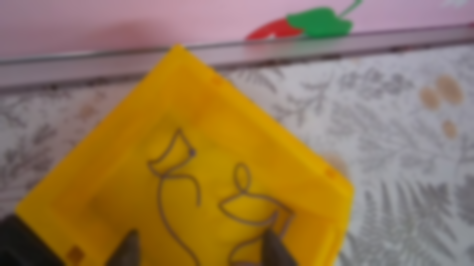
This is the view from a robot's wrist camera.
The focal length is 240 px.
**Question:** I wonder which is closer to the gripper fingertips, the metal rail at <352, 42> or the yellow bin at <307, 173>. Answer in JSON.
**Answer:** {"value": "yellow bin"}

